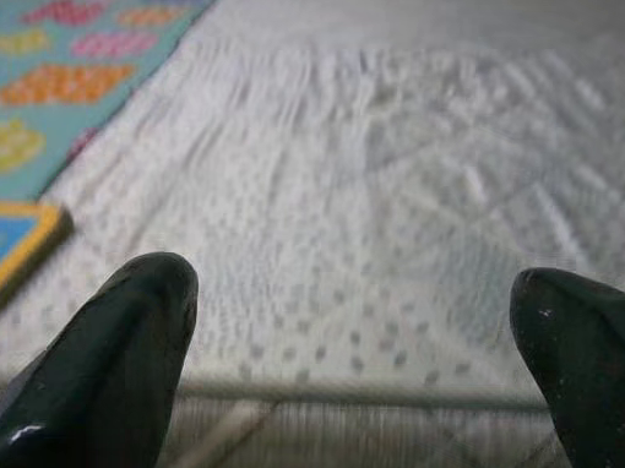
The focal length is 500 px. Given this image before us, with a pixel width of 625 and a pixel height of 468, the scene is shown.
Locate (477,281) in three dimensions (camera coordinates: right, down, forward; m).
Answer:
(0.099, 0.028, 0.297)

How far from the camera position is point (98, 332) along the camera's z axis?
0.223ft

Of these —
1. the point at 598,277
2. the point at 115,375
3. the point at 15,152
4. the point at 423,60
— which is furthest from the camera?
the point at 423,60

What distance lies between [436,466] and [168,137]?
368 millimetres

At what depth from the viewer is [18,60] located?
66.6 cm

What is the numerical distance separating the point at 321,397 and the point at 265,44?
23.66 inches

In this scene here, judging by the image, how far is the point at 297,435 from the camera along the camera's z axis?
23.0 cm

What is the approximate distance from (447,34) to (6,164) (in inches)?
24.27

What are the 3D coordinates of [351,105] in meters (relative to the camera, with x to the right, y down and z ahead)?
(0.041, -0.134, 0.531)

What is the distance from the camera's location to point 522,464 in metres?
0.222

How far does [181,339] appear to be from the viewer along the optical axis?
0.310 ft

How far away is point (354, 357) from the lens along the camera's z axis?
0.252 metres

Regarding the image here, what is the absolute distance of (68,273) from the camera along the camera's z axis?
313 mm

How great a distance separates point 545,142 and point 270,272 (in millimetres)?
298

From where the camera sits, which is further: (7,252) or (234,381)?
(7,252)

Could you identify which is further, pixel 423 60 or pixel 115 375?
pixel 423 60

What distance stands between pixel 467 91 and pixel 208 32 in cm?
42.4

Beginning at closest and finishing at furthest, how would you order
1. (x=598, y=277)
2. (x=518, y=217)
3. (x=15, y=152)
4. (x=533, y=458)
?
(x=533, y=458)
(x=598, y=277)
(x=518, y=217)
(x=15, y=152)

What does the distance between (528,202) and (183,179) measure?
268 mm

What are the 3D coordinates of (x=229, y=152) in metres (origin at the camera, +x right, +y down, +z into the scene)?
(-0.072, -0.071, 0.445)

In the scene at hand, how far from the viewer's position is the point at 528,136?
462 mm

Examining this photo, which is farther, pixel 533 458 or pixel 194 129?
pixel 194 129

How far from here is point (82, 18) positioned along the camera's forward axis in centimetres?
83.8
